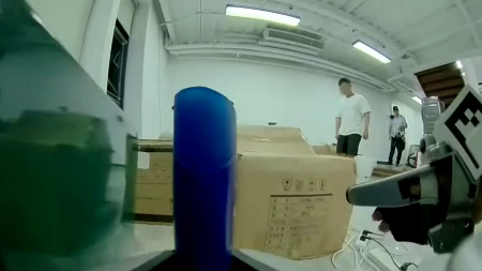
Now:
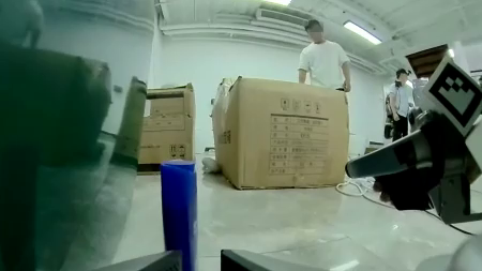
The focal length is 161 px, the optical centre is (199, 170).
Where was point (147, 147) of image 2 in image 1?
[145, 198]
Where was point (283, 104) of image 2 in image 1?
[285, 184]
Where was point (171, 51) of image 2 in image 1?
[177, 71]
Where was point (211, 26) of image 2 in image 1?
[217, 46]
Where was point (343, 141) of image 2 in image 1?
[345, 212]
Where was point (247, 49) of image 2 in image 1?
[254, 69]
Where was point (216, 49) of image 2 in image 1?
[222, 69]
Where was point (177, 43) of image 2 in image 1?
[183, 62]
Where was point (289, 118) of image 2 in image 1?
[290, 198]
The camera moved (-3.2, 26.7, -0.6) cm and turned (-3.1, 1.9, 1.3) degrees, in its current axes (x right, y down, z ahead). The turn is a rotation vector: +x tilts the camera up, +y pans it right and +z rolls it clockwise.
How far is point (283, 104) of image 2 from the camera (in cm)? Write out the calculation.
Same point in image 1: (285, 184)
Lens distortion: too large to triangulate
Depth ≈ 55.5 cm
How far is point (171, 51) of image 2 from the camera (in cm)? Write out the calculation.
Same point in image 1: (177, 71)
Lens distortion: too large to triangulate
Depth ≈ 288.0 cm
